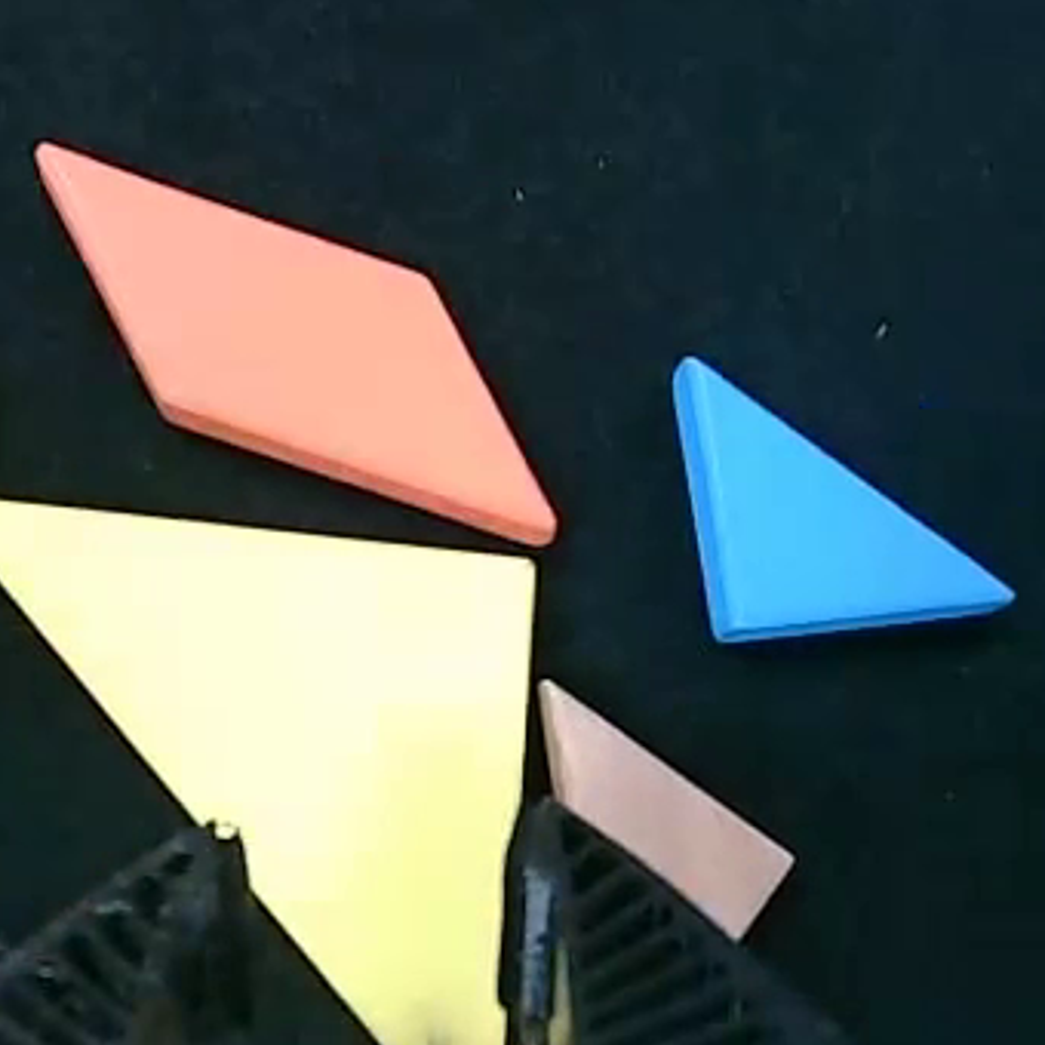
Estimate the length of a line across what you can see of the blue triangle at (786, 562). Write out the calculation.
True size ≈ 2.5 cm
Endpoints: (727, 644), (852, 473)
Size in the image = √((852 − 727)² + (644 − 473)²) = 212 px
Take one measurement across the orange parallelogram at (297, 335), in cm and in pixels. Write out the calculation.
True size ≈ 2.8 cm
Endpoints: (256, 452), (331, 240)
Size in the image = √((331 − 256)² + (452 − 240)²) = 225 px
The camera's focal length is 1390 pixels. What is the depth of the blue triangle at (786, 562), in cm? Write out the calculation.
Depth = focal length × true size / size in the image = 1390 × 2.5 / 212 = 16.4 cm
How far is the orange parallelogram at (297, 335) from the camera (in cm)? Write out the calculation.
Depth = focal length × true size / size in the image = 1390 × 2.8 / 225 = 17.3 cm
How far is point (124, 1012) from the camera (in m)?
0.105
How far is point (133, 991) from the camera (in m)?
0.107
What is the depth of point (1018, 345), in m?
0.178
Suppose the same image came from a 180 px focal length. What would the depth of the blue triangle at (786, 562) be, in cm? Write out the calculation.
Depth = focal length × true size / size in the image = 180 × 2.5 / 212 = 2.1 cm
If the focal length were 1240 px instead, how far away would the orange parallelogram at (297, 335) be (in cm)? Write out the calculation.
Depth = focal length × true size / size in the image = 1240 × 2.8 / 225 = 15.4 cm
